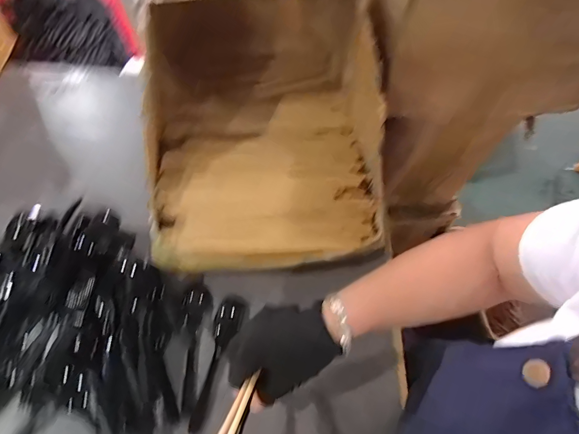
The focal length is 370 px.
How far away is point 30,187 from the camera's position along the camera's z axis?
64.6cm

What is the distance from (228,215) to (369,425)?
0.294 m

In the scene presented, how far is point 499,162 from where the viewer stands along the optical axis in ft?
5.053

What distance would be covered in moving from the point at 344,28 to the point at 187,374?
2.079 ft

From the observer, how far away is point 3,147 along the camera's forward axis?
0.623 metres

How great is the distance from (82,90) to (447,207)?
83.0 centimetres

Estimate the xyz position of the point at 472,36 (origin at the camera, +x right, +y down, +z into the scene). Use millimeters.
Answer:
(235, -233, 498)

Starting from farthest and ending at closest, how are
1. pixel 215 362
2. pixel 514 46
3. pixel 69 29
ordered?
1. pixel 69 29
2. pixel 514 46
3. pixel 215 362

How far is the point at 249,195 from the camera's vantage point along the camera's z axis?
50.0 cm

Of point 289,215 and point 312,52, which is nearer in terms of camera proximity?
point 289,215

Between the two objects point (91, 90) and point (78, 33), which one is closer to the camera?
point (91, 90)

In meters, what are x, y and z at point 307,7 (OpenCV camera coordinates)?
(0.030, -0.369, 0.669)

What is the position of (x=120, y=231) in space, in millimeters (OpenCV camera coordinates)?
(-222, 18, 481)

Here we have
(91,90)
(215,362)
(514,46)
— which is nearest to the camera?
(215,362)

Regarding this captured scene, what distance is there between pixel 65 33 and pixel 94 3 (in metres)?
0.145

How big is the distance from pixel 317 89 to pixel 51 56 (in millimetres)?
1111

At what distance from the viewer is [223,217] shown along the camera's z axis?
1.577 feet

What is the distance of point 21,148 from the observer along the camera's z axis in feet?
2.101

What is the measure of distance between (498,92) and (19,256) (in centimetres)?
71.0

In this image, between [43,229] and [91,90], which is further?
[91,90]

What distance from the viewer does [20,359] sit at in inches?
15.35

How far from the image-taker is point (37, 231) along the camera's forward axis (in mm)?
483

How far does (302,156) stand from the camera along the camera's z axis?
54.4 cm
